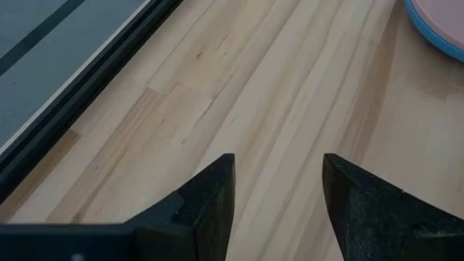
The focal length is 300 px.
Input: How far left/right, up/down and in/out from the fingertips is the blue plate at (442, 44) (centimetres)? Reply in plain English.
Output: 20.1 centimetres to the right, 1.8 centimetres up and 25.5 centimetres forward to reach the blue plate at (442, 44).
